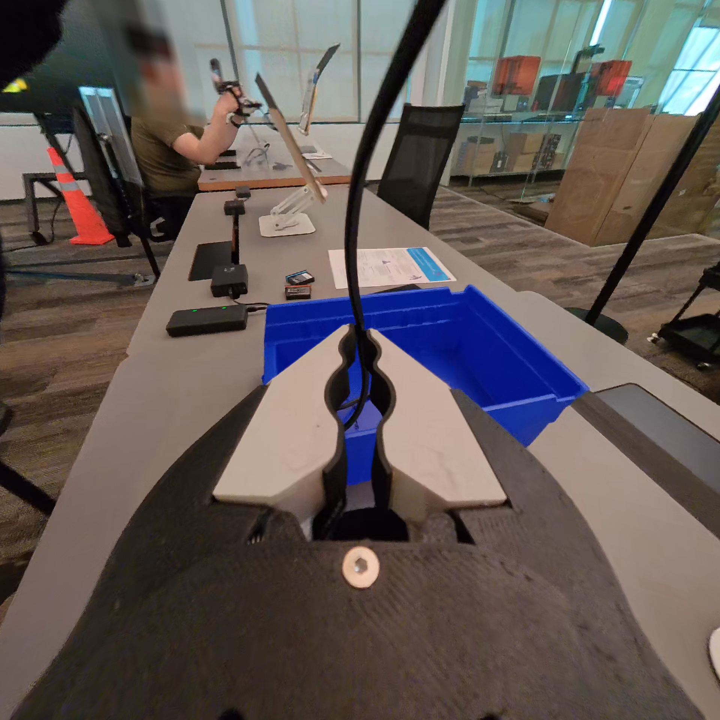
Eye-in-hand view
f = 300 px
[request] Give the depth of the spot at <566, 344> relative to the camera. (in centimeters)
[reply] 48.7 cm
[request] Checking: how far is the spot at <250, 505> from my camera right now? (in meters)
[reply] 0.063 m
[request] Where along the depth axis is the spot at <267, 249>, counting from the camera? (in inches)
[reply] 33.2 in
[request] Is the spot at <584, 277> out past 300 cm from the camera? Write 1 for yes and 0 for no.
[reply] 0
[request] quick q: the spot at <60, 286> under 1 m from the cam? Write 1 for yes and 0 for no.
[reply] 0
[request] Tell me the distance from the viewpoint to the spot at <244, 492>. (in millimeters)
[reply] 65 mm
